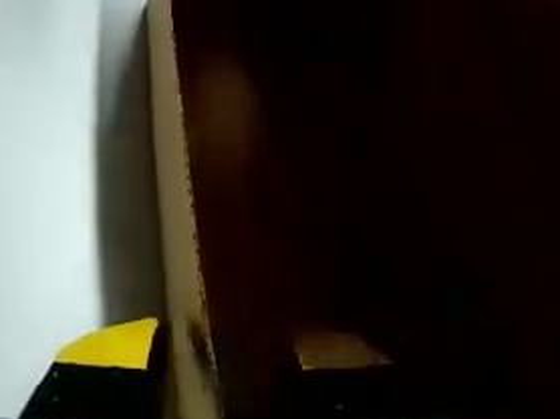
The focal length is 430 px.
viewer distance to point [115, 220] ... 19.6 cm
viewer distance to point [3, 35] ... 20.9 cm
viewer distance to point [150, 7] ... 23.7 cm
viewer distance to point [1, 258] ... 16.7 cm
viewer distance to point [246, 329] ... 19.8 cm
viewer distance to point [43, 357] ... 15.9 cm
